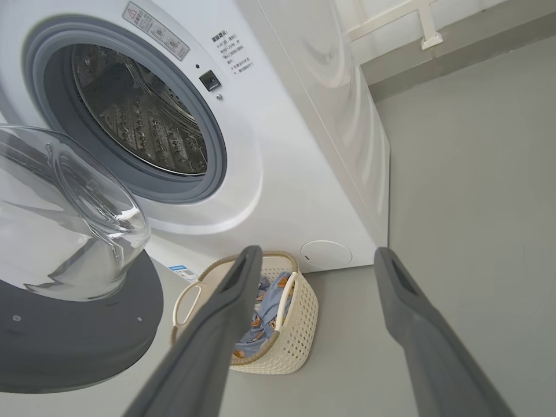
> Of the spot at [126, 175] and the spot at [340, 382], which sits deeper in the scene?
the spot at [126, 175]
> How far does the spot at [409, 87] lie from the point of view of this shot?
96.1 cm
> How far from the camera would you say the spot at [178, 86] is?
39.5 cm
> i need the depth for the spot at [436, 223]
55.6 cm
